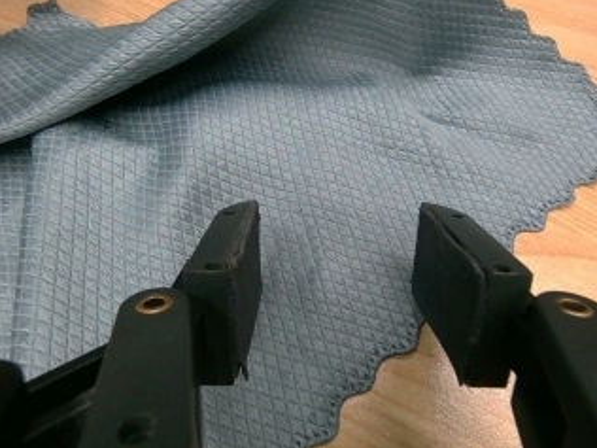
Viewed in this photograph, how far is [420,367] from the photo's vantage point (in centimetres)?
9.8

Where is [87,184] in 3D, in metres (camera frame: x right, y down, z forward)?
(-0.062, -0.012, 0.122)

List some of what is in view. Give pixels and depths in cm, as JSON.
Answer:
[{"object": "fine diamond weave", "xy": [189, 146], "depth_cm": 12.8}]

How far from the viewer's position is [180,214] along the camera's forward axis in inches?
4.66

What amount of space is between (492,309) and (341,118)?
3.42 inches

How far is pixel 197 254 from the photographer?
73mm

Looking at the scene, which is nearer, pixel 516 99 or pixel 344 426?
pixel 344 426

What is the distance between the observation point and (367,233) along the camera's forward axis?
117mm

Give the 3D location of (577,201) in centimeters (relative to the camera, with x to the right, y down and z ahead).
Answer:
(8.4, -0.7, 12.2)

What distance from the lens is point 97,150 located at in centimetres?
12.8

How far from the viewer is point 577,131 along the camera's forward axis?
0.14 meters

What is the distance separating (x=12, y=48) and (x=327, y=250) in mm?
137

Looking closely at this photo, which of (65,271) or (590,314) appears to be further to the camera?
(65,271)

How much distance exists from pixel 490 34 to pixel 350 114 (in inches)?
2.37

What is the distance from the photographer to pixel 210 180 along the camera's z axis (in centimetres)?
12.3

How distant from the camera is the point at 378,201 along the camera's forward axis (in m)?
0.12

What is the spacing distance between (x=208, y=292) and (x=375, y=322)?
0.171 feet

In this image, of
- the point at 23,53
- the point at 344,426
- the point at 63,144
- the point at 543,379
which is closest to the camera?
the point at 543,379
